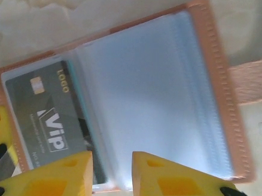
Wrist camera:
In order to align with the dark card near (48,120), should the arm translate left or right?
left
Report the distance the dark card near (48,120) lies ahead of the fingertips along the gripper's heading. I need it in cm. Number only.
6.4
